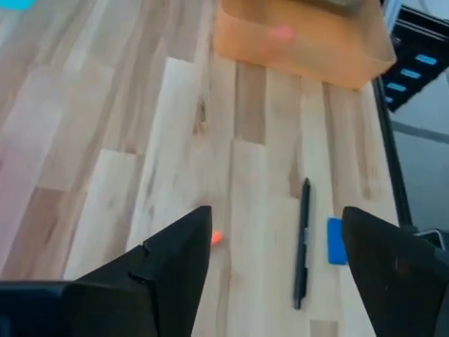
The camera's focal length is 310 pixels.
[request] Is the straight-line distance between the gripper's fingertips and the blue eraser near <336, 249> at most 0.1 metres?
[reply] Nope.
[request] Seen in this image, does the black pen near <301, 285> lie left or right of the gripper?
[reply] Right.
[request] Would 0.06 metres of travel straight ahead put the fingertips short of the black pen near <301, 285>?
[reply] Yep.
